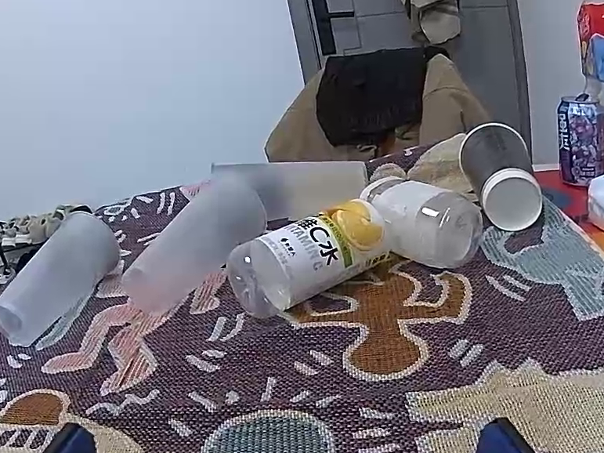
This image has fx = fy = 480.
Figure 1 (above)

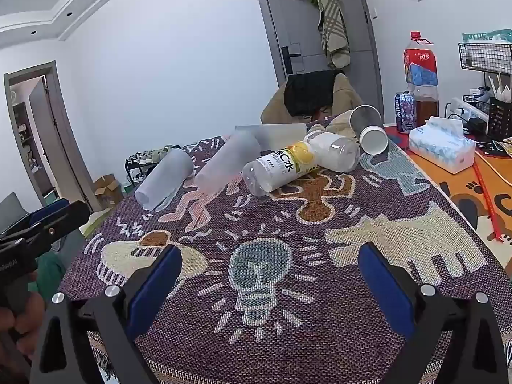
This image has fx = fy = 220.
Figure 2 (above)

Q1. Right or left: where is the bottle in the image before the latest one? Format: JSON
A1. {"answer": "right"}

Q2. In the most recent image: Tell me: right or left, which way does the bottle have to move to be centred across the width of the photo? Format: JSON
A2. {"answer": "left"}

